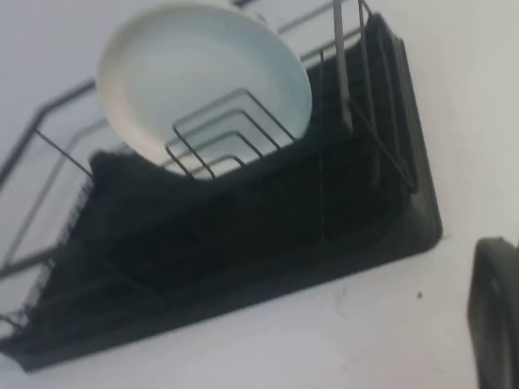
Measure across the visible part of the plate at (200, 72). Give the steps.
Physical size ≈ 17.4 cm
Edge pixels: (111, 124), (288, 47)
Size in pixels = √((288 - 111)² + (124 - 47)²) = 193 px
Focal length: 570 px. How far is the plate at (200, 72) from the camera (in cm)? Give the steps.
Depth = focal length × physical size / size in pixels = 570 × 17.4 / 193 = 51.4 cm
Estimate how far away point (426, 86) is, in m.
0.525
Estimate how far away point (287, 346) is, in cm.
40.2
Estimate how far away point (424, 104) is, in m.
0.507
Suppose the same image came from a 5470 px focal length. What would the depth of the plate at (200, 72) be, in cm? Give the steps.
Depth = focal length × physical size / size in pixels = 5470 × 17.4 / 193 = 493.2 cm
